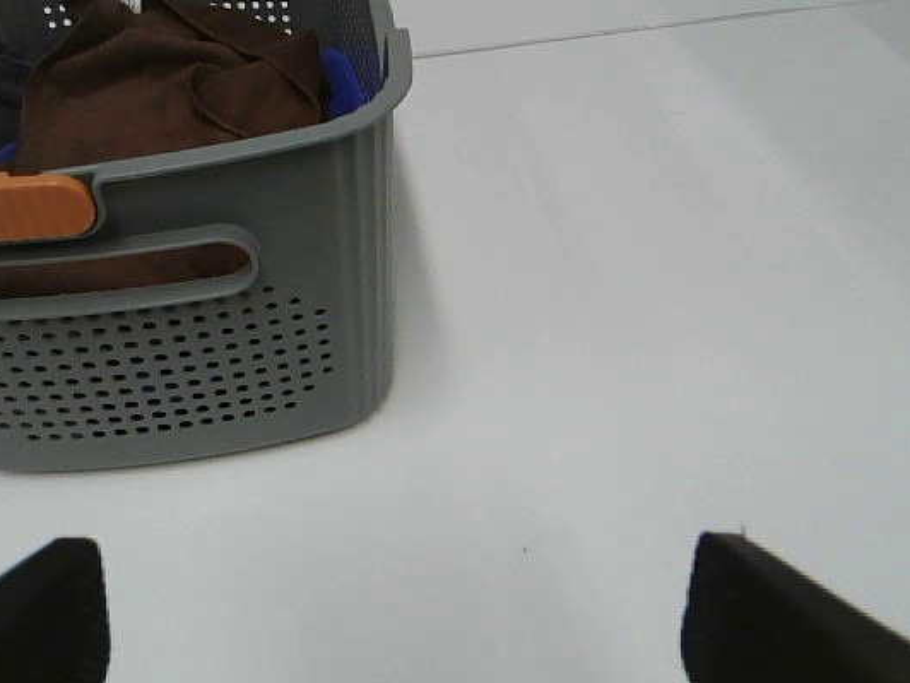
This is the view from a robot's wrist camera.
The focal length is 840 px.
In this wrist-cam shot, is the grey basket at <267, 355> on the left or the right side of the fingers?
Left.
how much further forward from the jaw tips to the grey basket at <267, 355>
Roughly 10.2 in.
